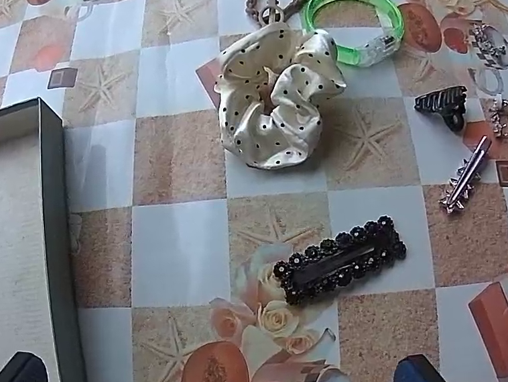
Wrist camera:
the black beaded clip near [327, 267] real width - 2.9 centimetres
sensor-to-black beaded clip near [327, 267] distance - 24.3 centimetres
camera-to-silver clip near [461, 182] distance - 23.7 centimetres
